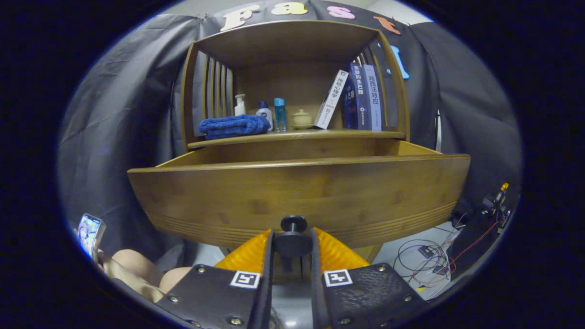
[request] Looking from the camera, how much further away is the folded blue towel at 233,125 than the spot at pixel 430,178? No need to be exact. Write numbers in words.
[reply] two hundred thirty-three millimetres
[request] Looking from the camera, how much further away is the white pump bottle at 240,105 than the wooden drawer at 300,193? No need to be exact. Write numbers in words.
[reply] four hundred fourteen millimetres
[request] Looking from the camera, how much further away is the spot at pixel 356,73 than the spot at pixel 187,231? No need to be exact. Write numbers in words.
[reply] two hundred thirty-two millimetres
